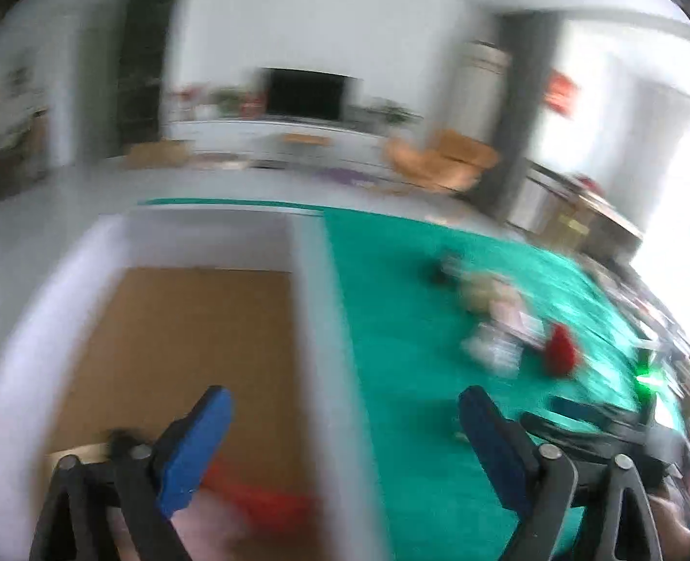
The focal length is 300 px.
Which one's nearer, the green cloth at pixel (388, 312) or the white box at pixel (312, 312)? The white box
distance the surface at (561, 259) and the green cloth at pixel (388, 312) 77.2 cm
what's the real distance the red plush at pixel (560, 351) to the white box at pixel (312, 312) 38.7 cm
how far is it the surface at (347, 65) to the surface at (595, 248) 312.5 cm
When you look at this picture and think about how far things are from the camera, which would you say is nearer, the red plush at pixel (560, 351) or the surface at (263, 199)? The red plush at pixel (560, 351)
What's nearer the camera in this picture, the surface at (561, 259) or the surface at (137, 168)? The surface at (561, 259)
